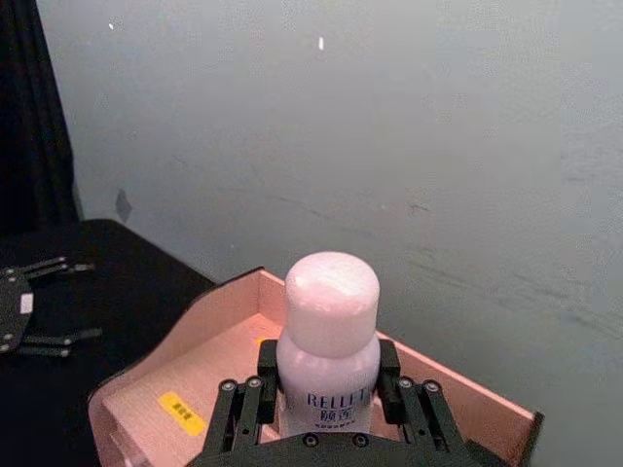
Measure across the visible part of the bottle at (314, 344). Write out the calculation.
Real size ≈ 3.8 cm
Edge pixels: (277, 344), (379, 344)
Size in the image = 379 − 277 = 102 px
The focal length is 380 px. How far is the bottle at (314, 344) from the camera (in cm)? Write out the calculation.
Distance from the camera = focal length × real size ÷ size in the image = 380 × 3.8 ÷ 102 = 14.2 cm
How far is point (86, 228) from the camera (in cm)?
77.5
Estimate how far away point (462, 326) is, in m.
0.381
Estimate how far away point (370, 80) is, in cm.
36.7
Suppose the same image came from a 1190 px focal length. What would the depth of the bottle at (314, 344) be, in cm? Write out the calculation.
Distance from the camera = focal length × real size ÷ size in the image = 1190 × 3.8 ÷ 102 = 44.3 cm
